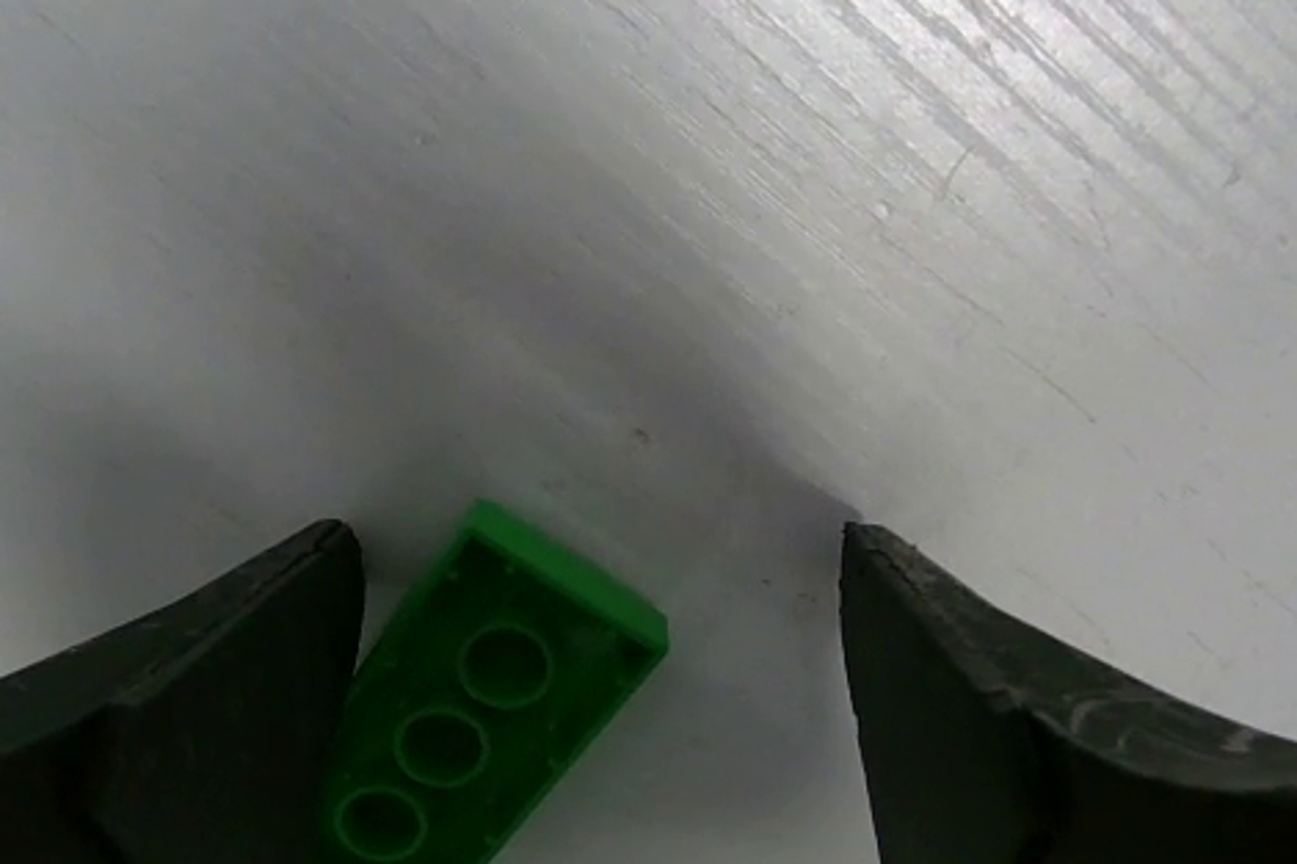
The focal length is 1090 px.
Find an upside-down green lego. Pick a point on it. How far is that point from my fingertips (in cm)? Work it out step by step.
Where the fingertips would meet: pixel (597, 546), depth ≈ 14.9 cm
Upside-down green lego: pixel (487, 724), depth ≈ 14.8 cm
Ahead = object depth − fingertip depth = 14.8 − 14.9 = -0.1 cm
Right of the fingertips ≈ -1.5 cm
Down from the fingertips ≈ 2.4 cm
Straight-line distance = √(ahead² + right² + down²) = √((-0.1)² + (-1.5)² + 2.4²) = 2.8 cm
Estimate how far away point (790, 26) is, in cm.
12.7
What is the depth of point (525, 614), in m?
0.146
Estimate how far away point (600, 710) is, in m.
0.148
